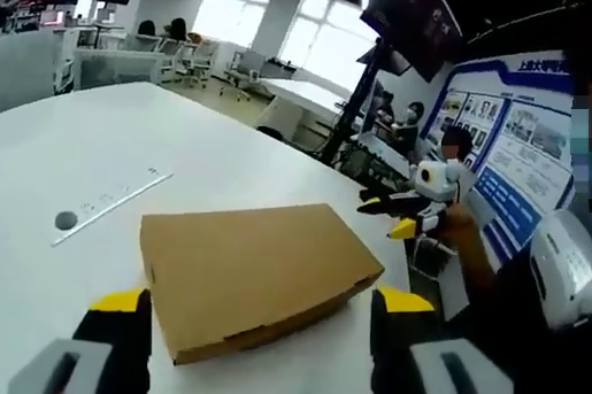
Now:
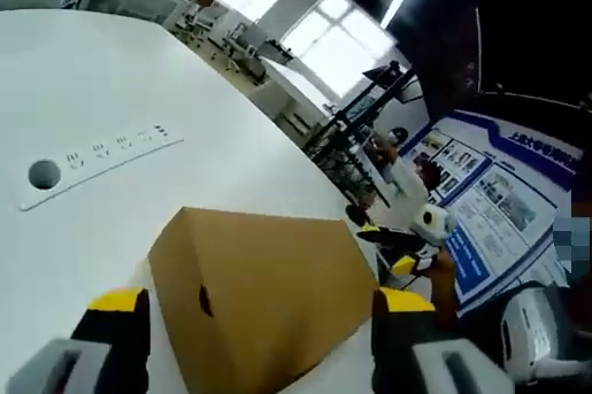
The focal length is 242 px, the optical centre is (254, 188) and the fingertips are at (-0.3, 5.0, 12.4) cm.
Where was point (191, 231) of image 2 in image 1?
[166, 232]
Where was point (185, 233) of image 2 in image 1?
[160, 234]
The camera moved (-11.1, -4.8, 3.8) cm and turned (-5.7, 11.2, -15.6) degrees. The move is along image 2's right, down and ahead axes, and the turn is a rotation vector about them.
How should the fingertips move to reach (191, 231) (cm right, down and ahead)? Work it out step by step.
In image 1: (166, 232)
Lens distortion: too large to triangulate
Estimated depth ≈ 17.5 cm
Right of the camera ≈ -4.7 cm
Down from the camera ≈ 3.2 cm
Offset = (right, down, depth) - fingertips = (-4.7, 3.2, 17.5) - (-0.3, 5.0, 12.4) = (-4.4, -1.8, 5.1) cm
Between the fingers? no
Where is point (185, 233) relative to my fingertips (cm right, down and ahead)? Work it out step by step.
In image 1: (160, 234)
Lens distortion: too large to triangulate
Estimated depth ≈ 17.7 cm
Right of the camera ≈ -5.3 cm
Down from the camera ≈ 3.4 cm
Offset = (right, down, depth) - fingertips = (-5.3, 3.4, 17.7) - (-0.3, 5.0, 12.4) = (-5.0, -1.6, 5.3) cm
Between the fingers? no
